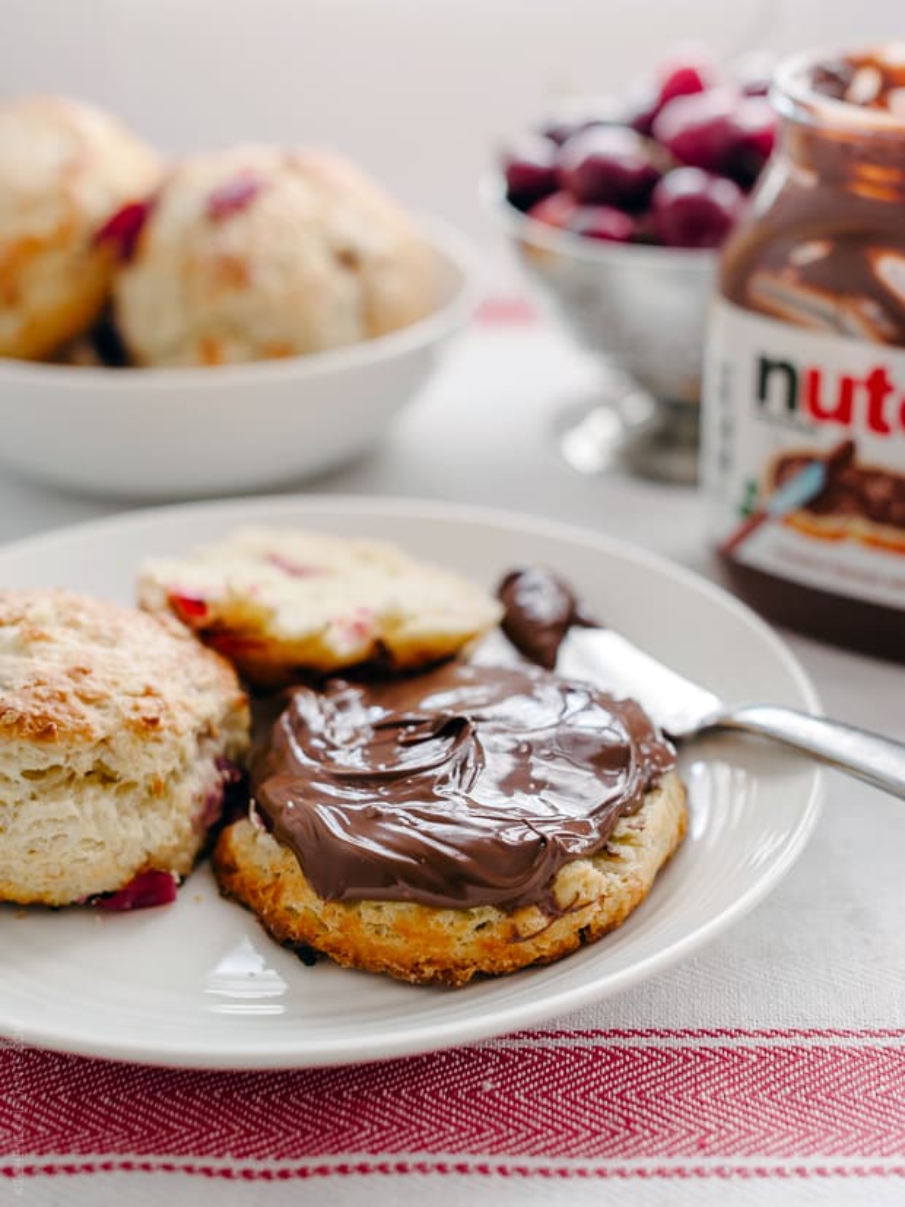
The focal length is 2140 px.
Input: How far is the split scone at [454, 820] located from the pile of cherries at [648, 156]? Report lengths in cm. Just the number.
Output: 21.6
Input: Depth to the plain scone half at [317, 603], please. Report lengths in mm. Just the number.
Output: 391
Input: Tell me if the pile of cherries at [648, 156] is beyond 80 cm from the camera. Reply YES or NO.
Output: NO
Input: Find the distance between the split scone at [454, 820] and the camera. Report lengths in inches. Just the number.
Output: 13.1
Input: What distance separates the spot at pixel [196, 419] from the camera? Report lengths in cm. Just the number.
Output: 46.9
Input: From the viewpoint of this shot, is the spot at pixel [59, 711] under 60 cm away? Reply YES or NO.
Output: YES
